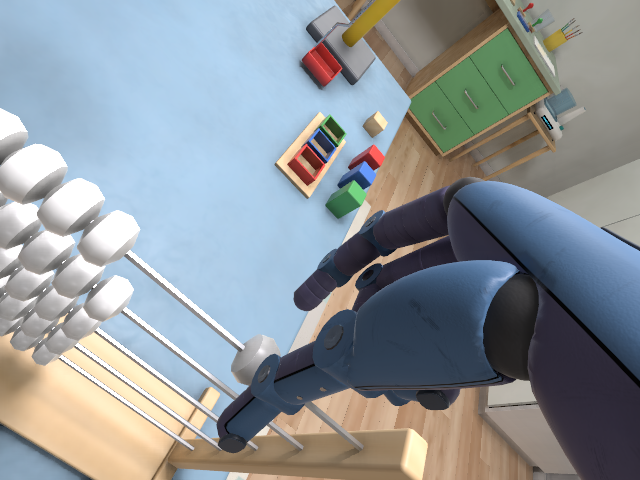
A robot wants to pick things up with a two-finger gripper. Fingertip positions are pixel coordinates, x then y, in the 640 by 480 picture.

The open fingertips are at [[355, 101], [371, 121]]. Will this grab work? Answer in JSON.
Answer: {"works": false, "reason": "finger_hits_object"}

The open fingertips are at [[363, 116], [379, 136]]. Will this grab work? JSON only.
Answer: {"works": true}

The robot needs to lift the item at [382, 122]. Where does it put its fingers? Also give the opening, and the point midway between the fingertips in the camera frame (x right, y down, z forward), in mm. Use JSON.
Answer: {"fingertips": [[363, 117], [380, 136]], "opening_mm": 59, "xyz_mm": [116, -253, 889]}

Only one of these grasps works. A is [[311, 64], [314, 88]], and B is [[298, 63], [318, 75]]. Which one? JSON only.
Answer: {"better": "A", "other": "slips"}

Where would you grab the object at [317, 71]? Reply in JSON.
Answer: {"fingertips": [[298, 57], [325, 90]]}

